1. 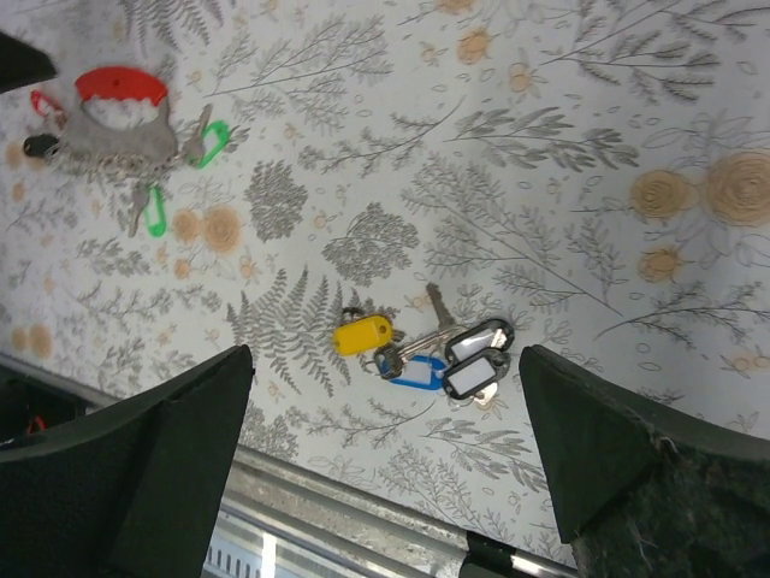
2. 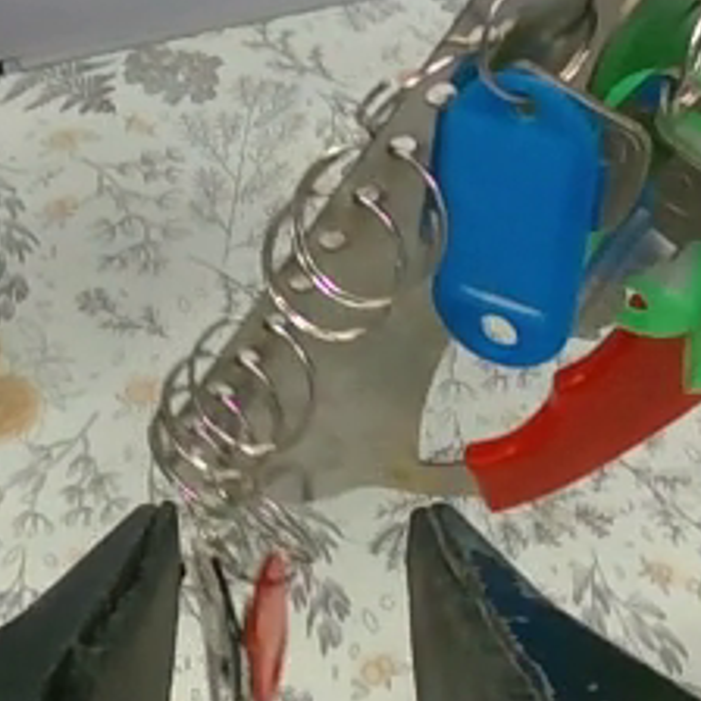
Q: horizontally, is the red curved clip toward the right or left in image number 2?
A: Right
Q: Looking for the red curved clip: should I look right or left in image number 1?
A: Left
